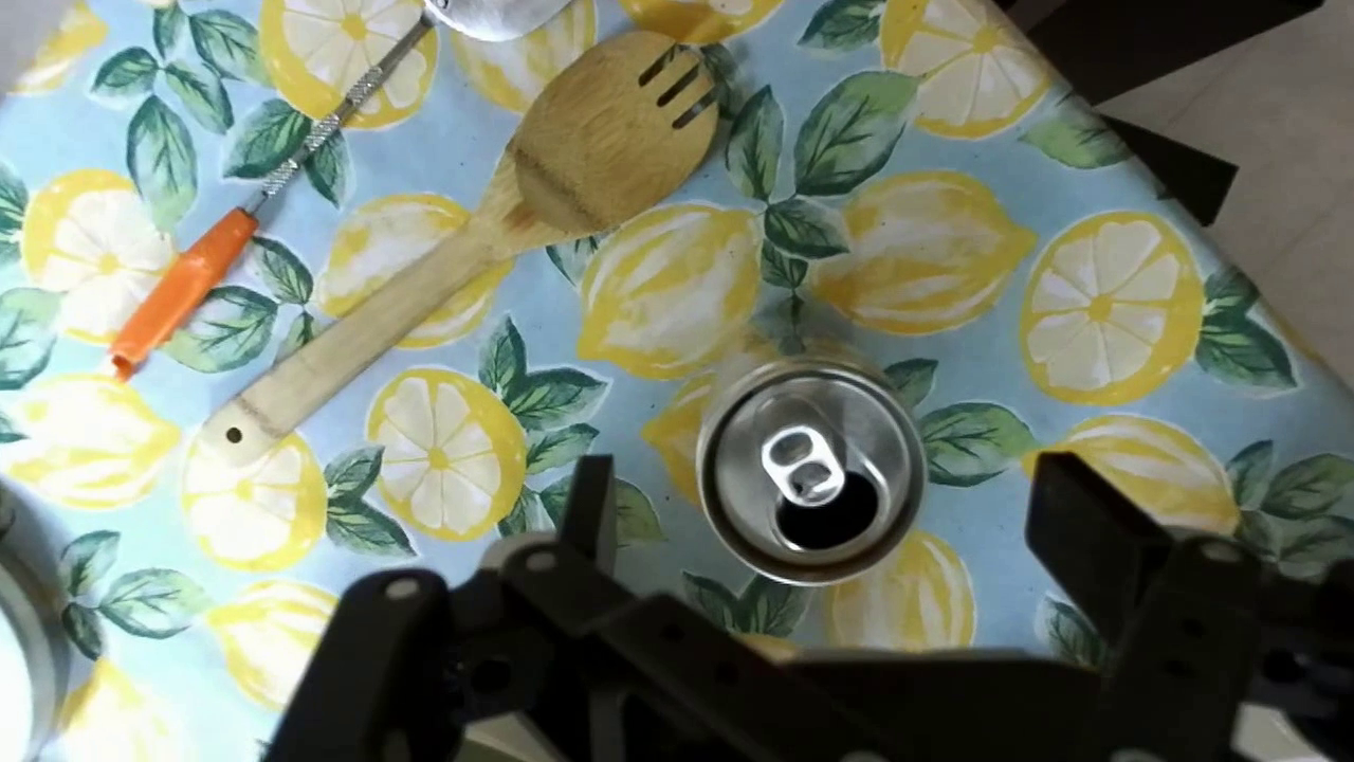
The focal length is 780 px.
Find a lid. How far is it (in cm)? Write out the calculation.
Position in the image: (810, 461)
Endpoints: (720, 536), (904, 414)
Apparent size = √((904 − 720)² + (536 − 414)²) = 221 px
Actual size ≈ 5.3 cm
Distance from the camera = focal length × actual size ÷ apparent size = 780 × 5.3 ÷ 221 = 18.7 cm
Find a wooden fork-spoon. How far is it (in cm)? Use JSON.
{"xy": [614, 135], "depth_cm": 31.5}
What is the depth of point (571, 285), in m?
0.335
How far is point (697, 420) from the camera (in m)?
0.342
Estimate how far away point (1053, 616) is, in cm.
34.4
